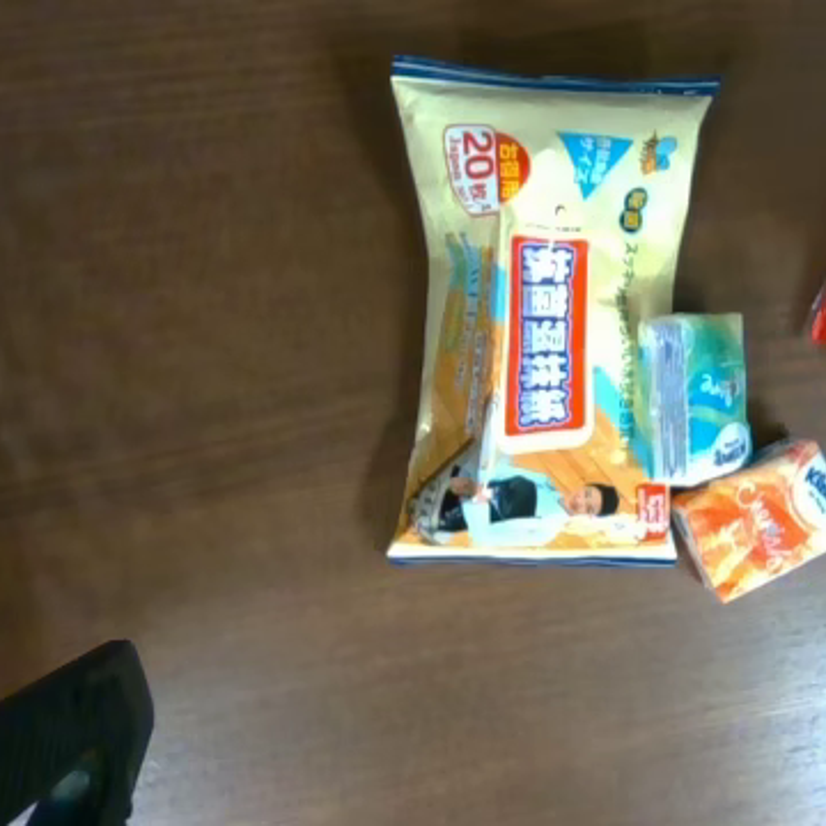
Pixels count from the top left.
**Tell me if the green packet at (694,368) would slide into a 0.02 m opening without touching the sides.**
No.

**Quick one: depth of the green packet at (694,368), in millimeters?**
317 mm.

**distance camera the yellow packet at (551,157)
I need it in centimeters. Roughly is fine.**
30 cm.

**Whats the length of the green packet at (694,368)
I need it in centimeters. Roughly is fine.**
7 cm.

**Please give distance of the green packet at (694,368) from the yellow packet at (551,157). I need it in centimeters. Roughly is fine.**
11 cm.

